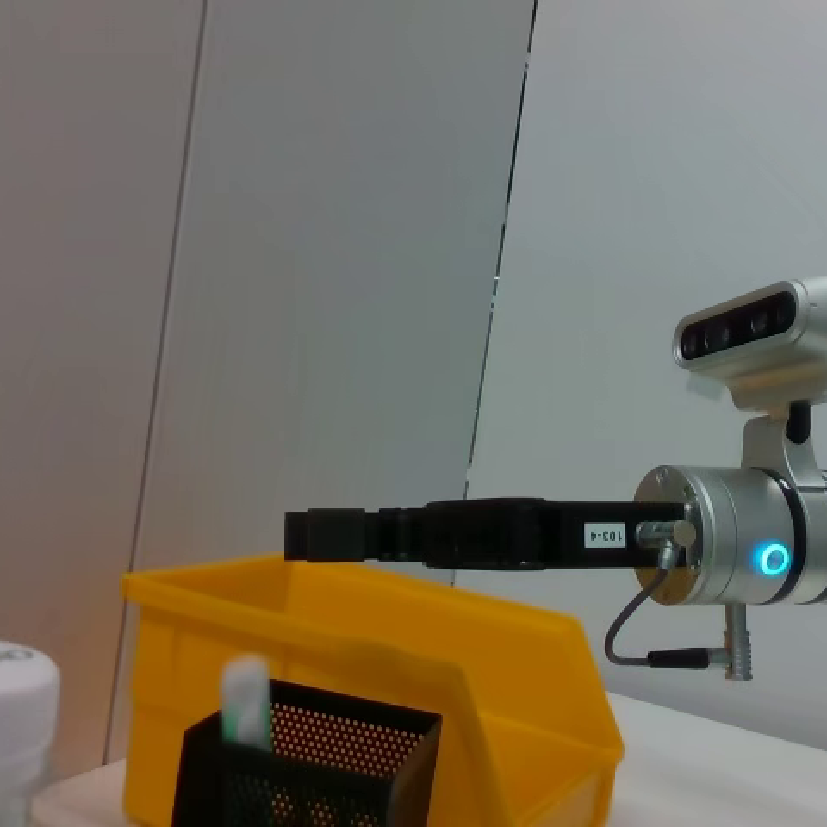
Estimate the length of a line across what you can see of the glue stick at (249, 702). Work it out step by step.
Actual span ≈ 1.7 cm
Endpoints: (221, 702), (271, 702)
Span in pixels = 271 − 221 = 50 px
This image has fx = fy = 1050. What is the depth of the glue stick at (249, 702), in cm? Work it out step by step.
Distance from the camera = focal length × actual span ÷ span in pixels = 1050 × 1.7 ÷ 50 = 35.7 cm
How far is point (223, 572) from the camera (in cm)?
56.2
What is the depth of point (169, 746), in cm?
50.2
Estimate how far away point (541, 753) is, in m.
0.547
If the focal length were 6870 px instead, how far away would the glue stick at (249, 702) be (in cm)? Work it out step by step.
Distance from the camera = focal length × actual span ÷ span in pixels = 6870 × 1.7 ÷ 50 = 233.6 cm
